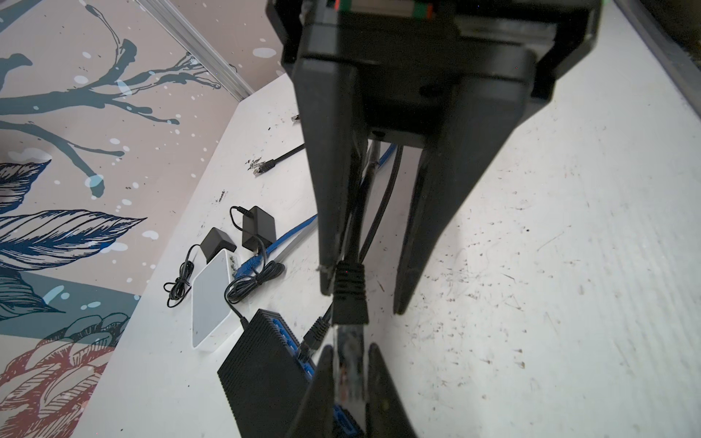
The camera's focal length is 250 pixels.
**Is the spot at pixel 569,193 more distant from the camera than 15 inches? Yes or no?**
no

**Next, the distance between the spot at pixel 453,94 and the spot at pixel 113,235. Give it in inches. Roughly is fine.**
approximately 25 inches

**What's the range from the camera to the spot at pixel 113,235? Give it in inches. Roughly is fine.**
approximately 19 inches

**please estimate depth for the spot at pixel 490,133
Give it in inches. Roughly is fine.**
approximately 3 inches

